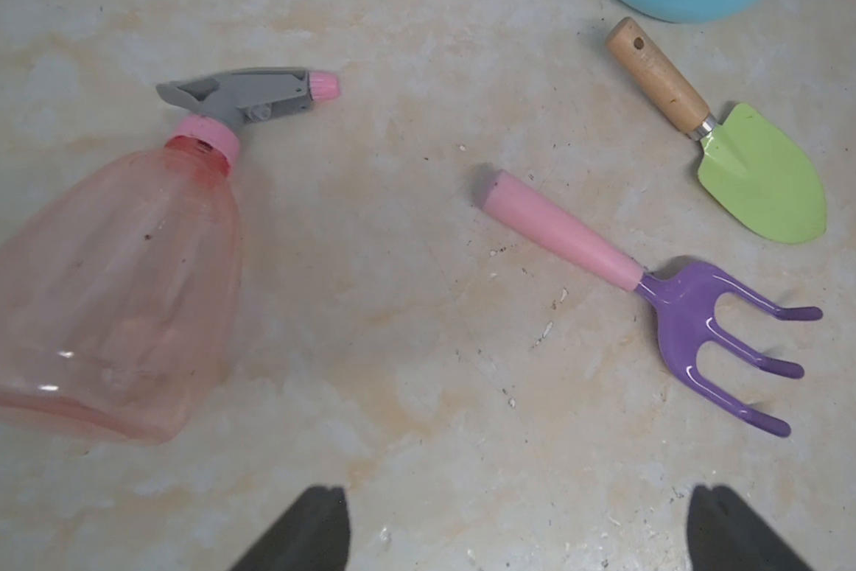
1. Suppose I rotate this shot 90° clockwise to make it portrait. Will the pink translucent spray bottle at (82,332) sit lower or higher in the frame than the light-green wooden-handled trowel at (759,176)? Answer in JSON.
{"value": "higher"}
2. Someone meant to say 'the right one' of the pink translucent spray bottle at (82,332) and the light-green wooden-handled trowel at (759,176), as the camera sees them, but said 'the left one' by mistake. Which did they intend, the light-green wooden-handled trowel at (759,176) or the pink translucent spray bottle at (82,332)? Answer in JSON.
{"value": "the light-green wooden-handled trowel"}
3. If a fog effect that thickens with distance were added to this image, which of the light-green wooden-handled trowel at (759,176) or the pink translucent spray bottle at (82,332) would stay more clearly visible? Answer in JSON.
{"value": "the pink translucent spray bottle"}
